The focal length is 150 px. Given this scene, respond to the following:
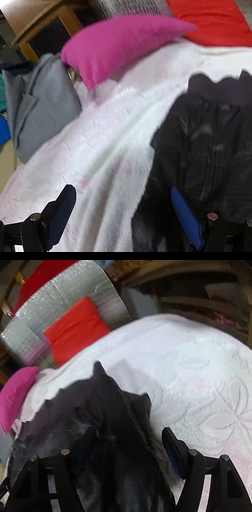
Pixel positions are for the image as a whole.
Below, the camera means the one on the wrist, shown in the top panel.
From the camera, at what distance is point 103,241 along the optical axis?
147mm

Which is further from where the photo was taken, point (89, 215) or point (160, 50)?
point (160, 50)

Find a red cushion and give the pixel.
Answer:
[214, 19]

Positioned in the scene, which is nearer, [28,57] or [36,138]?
[36,138]

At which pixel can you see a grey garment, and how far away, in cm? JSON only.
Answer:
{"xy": [40, 107], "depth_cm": 42.3}

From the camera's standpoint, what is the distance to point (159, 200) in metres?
0.112

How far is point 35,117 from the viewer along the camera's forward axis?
0.409m

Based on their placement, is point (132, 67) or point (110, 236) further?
point (132, 67)

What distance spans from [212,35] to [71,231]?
0.803m

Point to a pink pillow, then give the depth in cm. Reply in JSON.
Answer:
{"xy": [120, 43], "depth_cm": 32.8}

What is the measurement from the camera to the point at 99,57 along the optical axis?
33.0 cm

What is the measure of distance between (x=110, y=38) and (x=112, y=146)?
0.879ft

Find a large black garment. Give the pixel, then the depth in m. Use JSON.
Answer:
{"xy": [236, 155], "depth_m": 0.120}

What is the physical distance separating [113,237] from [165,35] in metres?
0.479

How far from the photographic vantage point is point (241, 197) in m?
0.088

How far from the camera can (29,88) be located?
1.495 feet

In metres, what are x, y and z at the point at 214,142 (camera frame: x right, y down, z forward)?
(0.102, 0.015, 0.148)

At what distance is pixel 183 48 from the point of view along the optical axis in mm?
410

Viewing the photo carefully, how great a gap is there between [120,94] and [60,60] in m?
0.281

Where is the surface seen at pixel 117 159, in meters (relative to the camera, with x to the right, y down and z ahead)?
(-0.014, 0.056, 0.241)

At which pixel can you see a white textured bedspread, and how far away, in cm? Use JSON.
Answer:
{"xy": [98, 150], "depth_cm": 27.3}

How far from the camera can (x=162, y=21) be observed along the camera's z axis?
1.167ft
